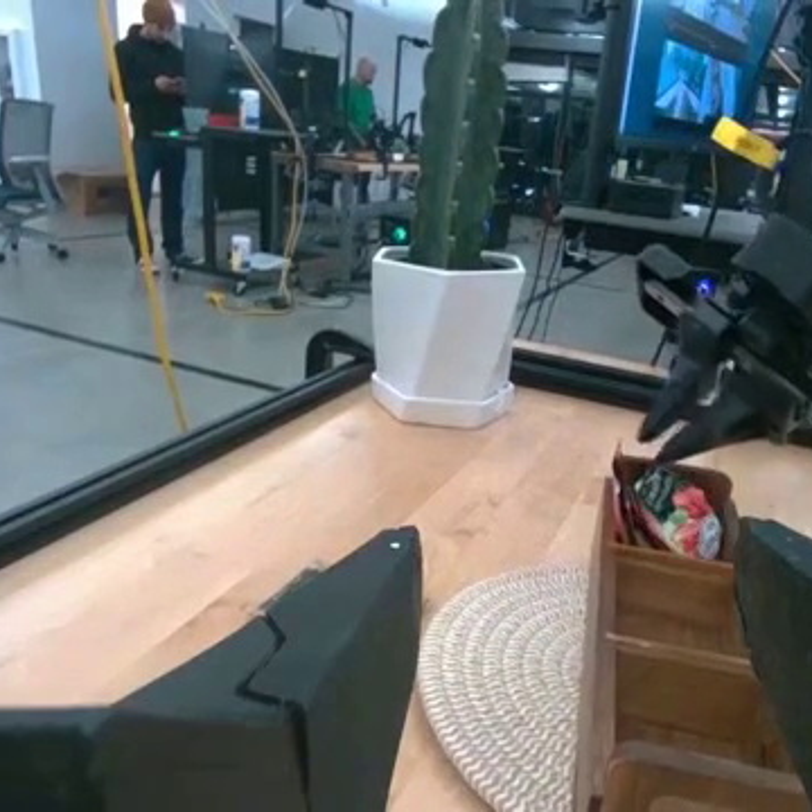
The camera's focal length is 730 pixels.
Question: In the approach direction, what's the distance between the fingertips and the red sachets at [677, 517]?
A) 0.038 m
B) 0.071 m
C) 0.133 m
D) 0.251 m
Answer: D

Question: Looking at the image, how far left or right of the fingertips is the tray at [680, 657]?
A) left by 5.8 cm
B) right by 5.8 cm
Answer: B

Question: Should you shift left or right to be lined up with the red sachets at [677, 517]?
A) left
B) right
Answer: B

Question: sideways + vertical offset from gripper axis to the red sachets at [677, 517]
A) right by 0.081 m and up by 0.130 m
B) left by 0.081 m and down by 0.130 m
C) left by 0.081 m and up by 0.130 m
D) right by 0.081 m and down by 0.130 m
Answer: D

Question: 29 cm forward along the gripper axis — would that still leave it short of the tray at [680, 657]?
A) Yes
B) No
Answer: B

